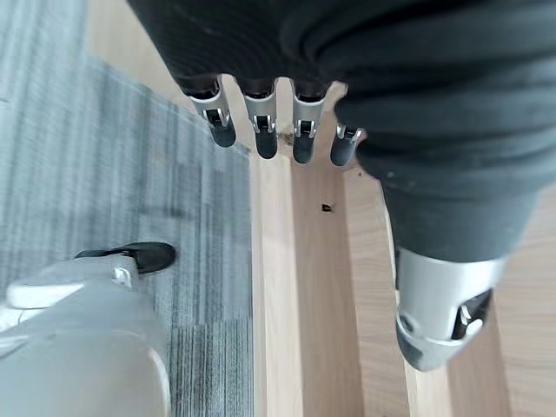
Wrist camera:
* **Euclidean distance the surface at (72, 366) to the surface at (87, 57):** 66 cm.
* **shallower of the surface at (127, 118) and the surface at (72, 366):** The surface at (72, 366).
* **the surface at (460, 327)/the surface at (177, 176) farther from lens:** The surface at (177, 176).
